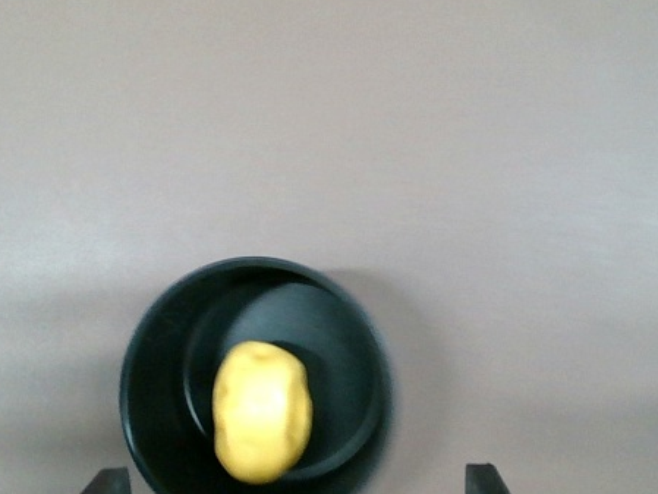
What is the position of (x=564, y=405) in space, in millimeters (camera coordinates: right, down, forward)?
(165, 111, 390)

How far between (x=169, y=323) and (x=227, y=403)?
66 mm

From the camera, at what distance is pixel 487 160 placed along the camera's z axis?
1.343ft

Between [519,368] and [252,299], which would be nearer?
[519,368]

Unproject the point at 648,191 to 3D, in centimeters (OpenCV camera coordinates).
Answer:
(22.3, -3.9, 39.3)

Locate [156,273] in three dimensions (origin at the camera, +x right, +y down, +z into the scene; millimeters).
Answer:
(-133, 21, 437)

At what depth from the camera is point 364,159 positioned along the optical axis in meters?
0.42

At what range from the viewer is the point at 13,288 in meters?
0.45

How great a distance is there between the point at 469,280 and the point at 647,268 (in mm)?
122

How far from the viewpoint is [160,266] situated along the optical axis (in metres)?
0.44

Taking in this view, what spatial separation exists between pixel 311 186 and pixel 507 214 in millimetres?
144

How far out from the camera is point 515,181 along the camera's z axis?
0.41m

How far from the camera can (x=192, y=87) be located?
443 millimetres

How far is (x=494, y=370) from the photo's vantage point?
0.40 m

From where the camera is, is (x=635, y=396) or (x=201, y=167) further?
(x=201, y=167)

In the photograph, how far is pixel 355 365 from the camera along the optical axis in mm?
411

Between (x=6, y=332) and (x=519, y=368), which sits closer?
(x=519, y=368)

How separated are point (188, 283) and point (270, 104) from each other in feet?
0.54

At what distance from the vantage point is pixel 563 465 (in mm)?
387

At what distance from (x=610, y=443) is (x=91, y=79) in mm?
474

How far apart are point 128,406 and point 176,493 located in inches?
2.42
